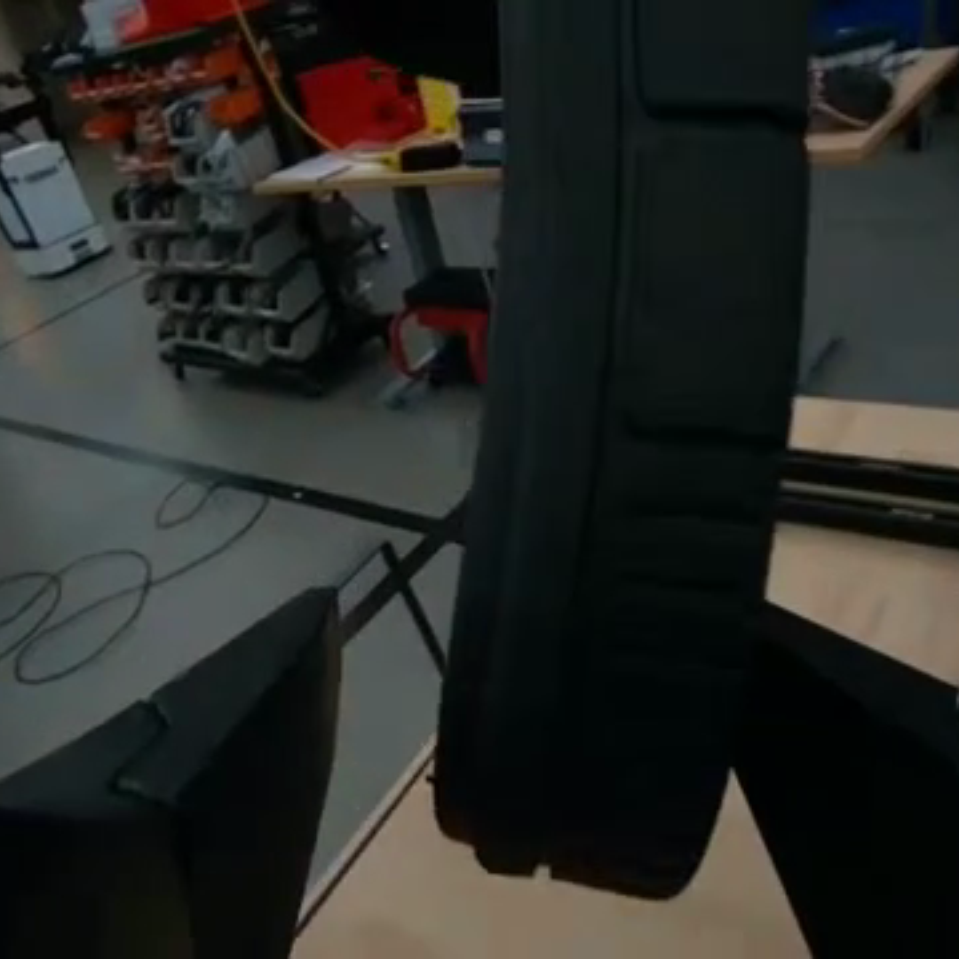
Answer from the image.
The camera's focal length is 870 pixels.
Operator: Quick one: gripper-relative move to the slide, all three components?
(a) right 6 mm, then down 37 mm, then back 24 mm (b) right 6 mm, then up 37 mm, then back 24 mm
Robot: b
